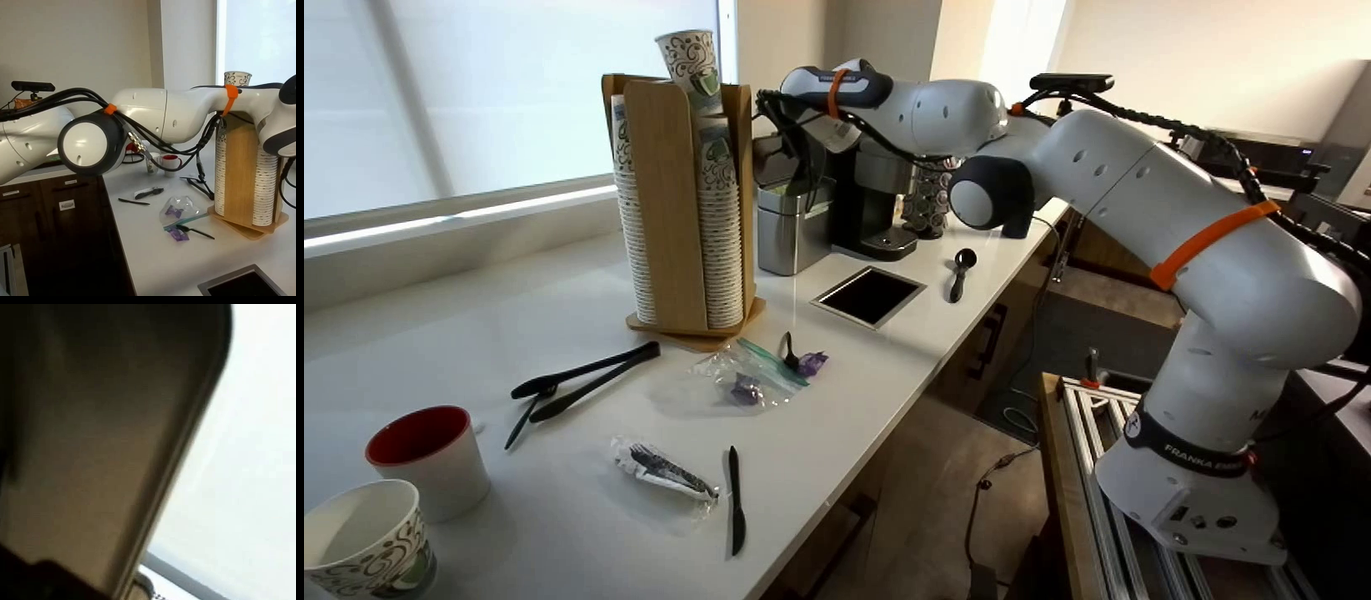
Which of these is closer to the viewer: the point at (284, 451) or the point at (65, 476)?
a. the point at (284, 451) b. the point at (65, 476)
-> b.
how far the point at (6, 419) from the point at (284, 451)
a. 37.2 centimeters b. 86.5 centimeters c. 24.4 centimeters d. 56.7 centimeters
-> d.
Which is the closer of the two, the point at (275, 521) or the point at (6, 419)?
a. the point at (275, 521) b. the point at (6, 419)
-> b.
